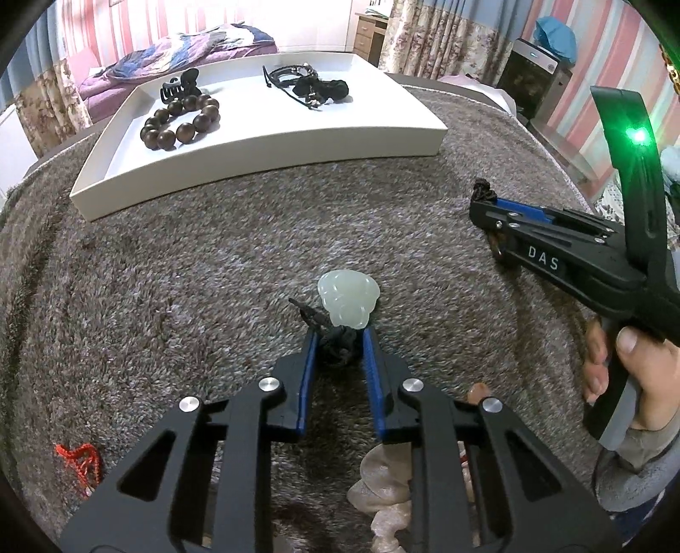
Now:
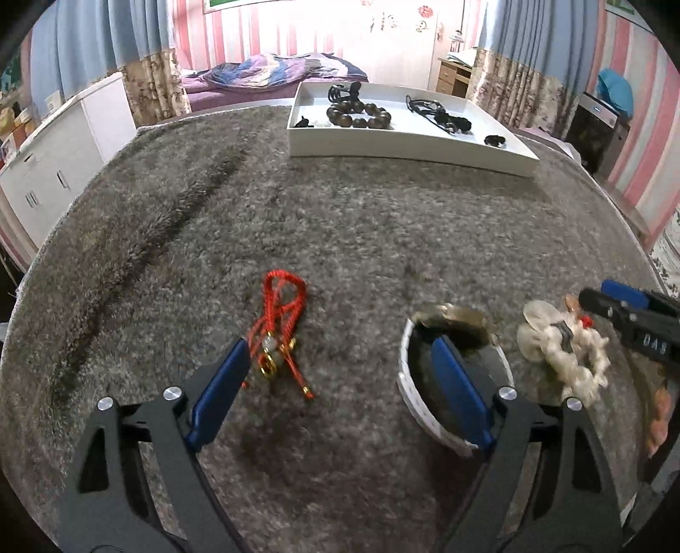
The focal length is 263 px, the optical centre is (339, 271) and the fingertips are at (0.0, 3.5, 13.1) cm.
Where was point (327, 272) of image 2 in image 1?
[108, 419]
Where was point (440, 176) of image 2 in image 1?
[262, 200]
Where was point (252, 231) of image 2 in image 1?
[55, 360]
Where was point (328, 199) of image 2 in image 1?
[107, 296]
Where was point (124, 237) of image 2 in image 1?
out of view
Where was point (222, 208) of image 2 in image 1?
[36, 325]
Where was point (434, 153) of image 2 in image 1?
[259, 161]
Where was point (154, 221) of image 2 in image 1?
out of view
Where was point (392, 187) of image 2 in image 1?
[179, 251]
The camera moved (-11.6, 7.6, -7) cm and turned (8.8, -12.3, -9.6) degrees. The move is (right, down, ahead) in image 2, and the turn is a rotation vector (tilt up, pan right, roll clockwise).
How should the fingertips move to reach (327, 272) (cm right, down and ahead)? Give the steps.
Same point in image 1: (108, 419)
Lens distortion: too large to triangulate
Estimated depth ≈ 17.1 cm
Right of the camera = (x - centre x) * depth / focal length = (327 - 339) * 17.1 / 263 = -0.8 cm
Down from the camera = (y - centre y) * depth / focal length = (272 - 271) * 17.1 / 263 = 0.1 cm
From the fingertips = (right, down, depth) - fingertips = (-0.8, 0.1, 17.1) - (0.0, 3.5, 13.1) = (-0.8, -3.4, 4.0) cm
Would closing now pinch that exact spot? no
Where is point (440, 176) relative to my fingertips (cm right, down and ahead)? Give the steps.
Same point in image 1: (262, 200)
Lens distortion: too large to triangulate
Estimated depth ≈ 25.5 cm
Right of the camera ≈ 10.8 cm
Down from the camera ≈ -10.2 cm
From the fingertips = (right, down, depth) - fingertips = (10.8, -10.2, 25.5) - (0.0, 3.5, 13.1) = (10.8, -13.7, 12.4) cm
Would closing now pinch that exact spot? no
